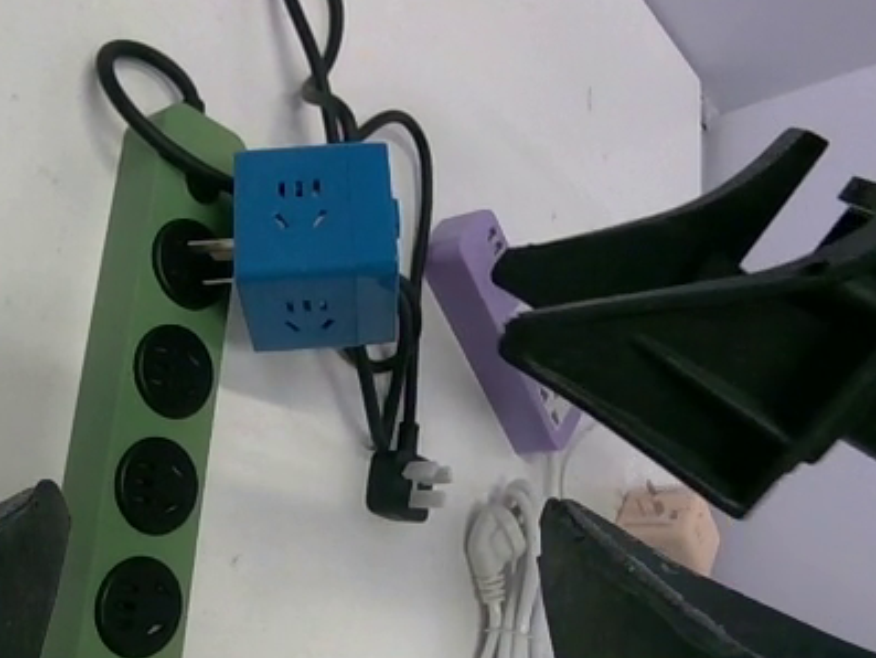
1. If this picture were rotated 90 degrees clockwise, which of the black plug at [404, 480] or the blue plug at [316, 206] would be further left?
The black plug.
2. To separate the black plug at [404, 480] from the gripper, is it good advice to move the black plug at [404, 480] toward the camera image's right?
Yes.
